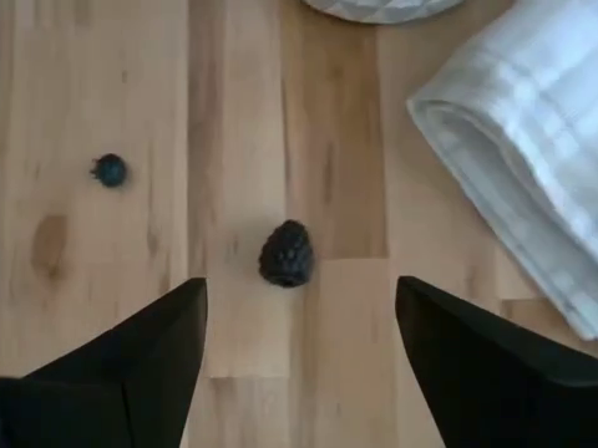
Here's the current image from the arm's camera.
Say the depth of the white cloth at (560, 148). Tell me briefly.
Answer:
Depth: 0.156 m.
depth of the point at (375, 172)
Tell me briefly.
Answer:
Approximately 0.181 m.
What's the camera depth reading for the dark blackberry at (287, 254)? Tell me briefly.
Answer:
Somewhere near 0.160 m.
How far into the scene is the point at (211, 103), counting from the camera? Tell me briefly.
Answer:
The point at (211, 103) sits about 0.185 m away.
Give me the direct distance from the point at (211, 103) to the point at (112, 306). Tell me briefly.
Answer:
I'd say 0.103 m.
